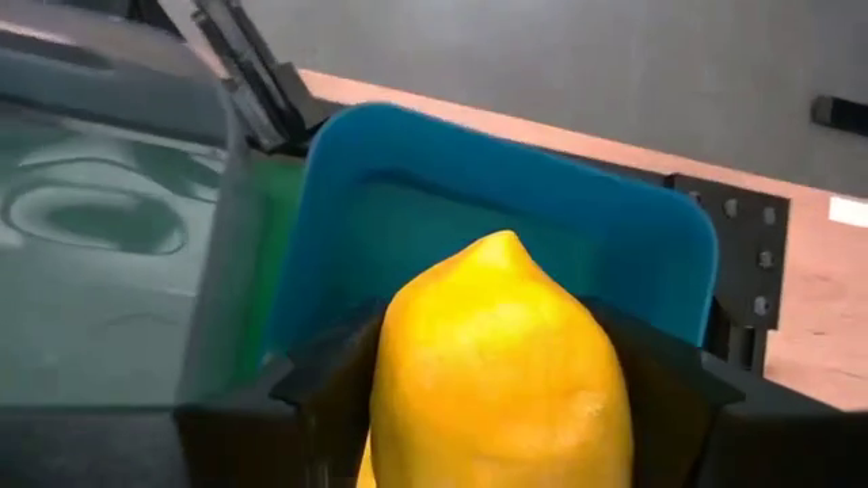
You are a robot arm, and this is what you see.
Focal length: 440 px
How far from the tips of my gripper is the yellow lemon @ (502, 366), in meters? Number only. 0.037
